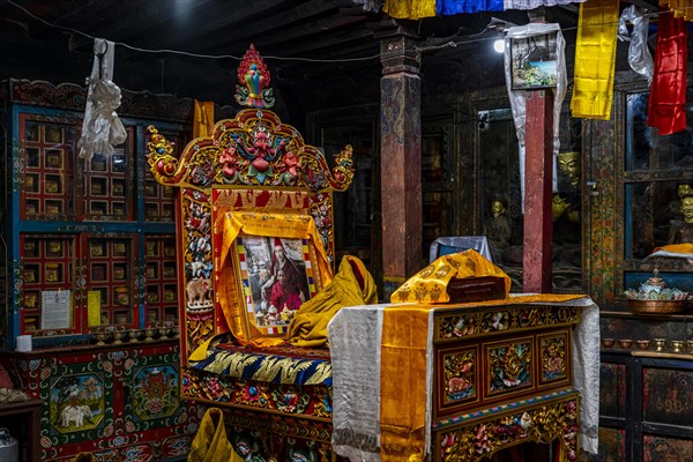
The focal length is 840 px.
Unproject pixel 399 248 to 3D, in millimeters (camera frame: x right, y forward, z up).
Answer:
(359, 5766, -122)

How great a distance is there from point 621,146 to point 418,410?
4.22 meters

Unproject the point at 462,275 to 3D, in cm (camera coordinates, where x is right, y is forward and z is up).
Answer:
(61, 442, -23)

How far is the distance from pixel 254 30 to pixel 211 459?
12.1ft

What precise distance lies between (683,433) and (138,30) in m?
5.35

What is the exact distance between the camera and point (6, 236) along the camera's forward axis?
643 centimetres

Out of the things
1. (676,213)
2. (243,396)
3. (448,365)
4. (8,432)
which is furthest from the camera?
(676,213)

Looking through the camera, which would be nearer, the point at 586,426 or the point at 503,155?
the point at 586,426

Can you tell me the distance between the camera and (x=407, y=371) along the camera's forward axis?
12.9ft

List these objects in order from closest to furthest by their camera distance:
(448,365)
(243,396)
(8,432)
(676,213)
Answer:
1. (448,365)
2. (243,396)
3. (8,432)
4. (676,213)

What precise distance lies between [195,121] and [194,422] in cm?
265

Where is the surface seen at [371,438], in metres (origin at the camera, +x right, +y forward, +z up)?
(0.12, 4.10, -1.01)

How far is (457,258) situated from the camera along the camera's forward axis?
4.54 meters

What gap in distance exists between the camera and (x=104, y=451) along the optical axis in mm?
6746

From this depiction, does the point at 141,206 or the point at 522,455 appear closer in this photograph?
the point at 522,455

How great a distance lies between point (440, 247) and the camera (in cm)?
795

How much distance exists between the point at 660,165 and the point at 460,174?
1892 mm

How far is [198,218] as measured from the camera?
527 centimetres

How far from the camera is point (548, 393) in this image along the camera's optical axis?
477 centimetres

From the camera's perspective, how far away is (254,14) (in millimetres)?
6586

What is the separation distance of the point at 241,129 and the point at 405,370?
225 cm

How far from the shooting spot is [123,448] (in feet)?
22.5

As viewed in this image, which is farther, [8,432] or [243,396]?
[8,432]
